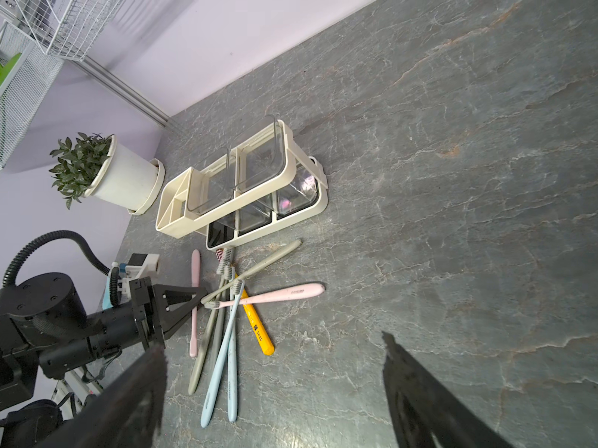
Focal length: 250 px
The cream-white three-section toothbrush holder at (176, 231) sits 12.0 inches from the gripper's fingertips.
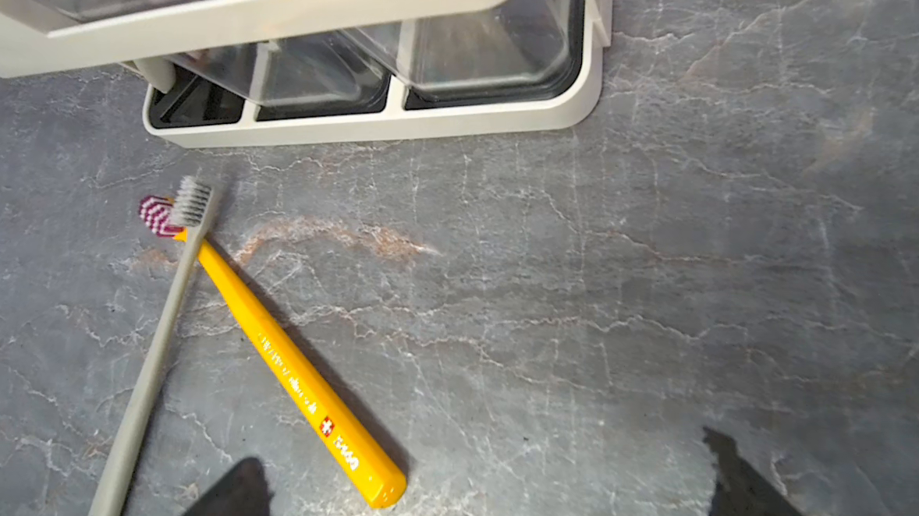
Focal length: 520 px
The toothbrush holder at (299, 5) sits 4.5 inches from the gripper's fingertips.
